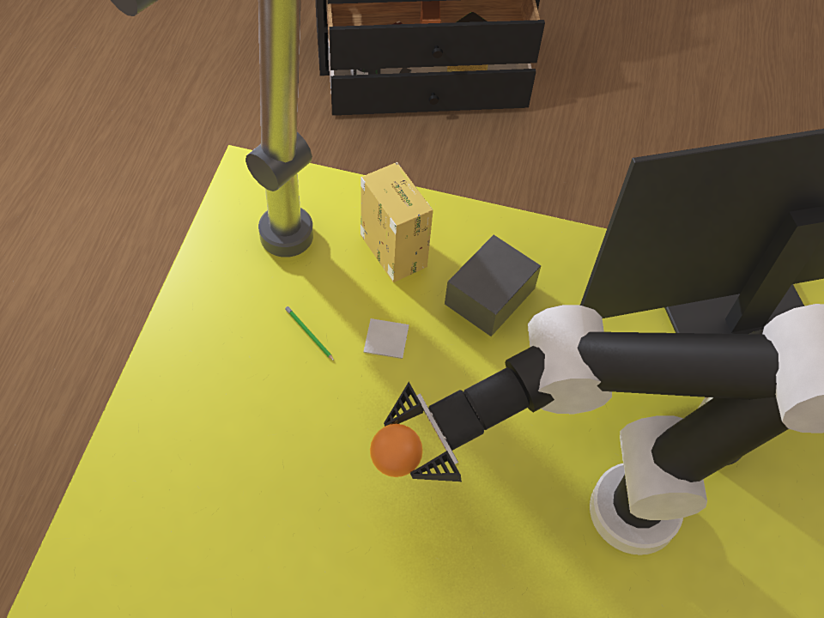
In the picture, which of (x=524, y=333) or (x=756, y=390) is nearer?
(x=756, y=390)

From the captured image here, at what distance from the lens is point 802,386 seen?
0.969m

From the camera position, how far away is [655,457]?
3.893ft

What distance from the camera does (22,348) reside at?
221.9 cm

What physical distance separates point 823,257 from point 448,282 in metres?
0.553

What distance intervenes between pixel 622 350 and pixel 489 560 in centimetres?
37.3

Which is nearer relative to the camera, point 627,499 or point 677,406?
point 627,499

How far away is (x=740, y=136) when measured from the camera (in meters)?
2.680

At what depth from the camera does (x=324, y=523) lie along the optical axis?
52.24 inches

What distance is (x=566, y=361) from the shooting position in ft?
3.770

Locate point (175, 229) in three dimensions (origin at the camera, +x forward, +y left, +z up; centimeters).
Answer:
(242.0, 58.7, 19.7)

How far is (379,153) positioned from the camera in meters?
2.587

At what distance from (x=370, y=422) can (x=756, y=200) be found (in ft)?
2.000

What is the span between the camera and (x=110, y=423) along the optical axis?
1.391m

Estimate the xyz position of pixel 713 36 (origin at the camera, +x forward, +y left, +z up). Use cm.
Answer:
(289.5, -89.6, 81.0)

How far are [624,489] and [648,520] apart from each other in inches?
2.20

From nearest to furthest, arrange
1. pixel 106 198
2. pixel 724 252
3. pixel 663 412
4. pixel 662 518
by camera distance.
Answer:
1. pixel 662 518
2. pixel 724 252
3. pixel 663 412
4. pixel 106 198
